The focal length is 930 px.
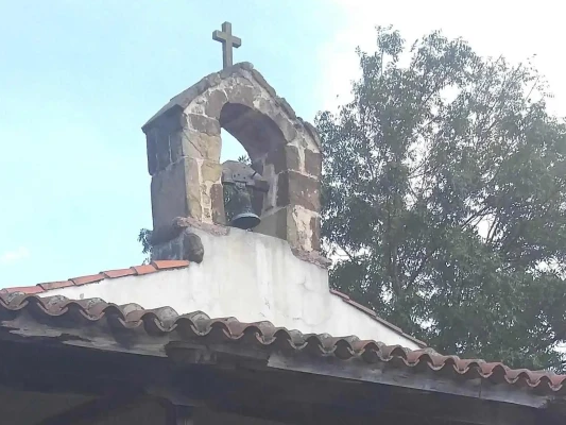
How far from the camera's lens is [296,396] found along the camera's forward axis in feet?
14.9

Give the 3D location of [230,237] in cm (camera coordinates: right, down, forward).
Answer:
(-35, 17, 633)

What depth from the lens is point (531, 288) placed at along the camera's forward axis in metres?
13.4

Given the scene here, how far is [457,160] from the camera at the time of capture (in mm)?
14555

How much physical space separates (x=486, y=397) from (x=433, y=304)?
8.74 meters

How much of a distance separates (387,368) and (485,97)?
1147 centimetres

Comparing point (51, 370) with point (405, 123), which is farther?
point (405, 123)

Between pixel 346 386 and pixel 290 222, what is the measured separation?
2473 millimetres

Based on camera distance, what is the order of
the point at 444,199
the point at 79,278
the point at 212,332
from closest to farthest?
1. the point at 212,332
2. the point at 79,278
3. the point at 444,199

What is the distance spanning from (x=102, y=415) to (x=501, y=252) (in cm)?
1101

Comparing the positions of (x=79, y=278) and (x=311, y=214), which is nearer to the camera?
(x=79, y=278)

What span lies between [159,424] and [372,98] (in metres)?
10.6

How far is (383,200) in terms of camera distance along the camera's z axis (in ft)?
47.3

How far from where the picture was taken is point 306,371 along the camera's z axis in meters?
4.06

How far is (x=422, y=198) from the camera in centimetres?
1455

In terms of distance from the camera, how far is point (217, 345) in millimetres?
3830

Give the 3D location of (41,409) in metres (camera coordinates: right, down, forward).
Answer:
(-1.23, 1.00, 4.71)

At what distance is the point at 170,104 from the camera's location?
6523 mm

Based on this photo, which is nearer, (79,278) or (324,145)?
(79,278)

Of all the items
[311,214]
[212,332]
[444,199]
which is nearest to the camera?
[212,332]

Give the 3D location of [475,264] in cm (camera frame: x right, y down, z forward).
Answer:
(271, 73, 1318)

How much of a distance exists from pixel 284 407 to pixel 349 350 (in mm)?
805

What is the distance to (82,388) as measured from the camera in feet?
13.7
